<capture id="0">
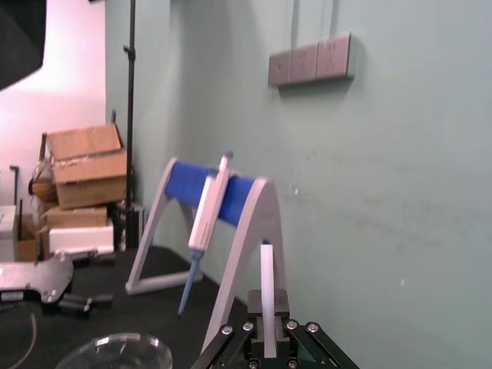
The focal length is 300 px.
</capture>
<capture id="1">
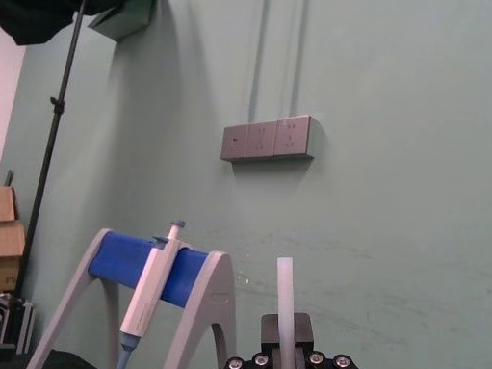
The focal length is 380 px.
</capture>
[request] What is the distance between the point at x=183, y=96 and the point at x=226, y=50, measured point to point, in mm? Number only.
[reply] 204
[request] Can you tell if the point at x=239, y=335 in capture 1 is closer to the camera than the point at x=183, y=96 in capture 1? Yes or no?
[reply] Yes.
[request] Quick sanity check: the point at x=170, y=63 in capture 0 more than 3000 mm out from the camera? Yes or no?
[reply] No.
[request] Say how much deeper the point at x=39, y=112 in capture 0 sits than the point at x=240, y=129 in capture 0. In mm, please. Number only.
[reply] 1230
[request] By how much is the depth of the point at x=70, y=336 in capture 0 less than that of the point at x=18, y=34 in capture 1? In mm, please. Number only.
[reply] 743
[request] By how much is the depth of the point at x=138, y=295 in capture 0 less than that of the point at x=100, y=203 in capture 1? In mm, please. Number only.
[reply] 848
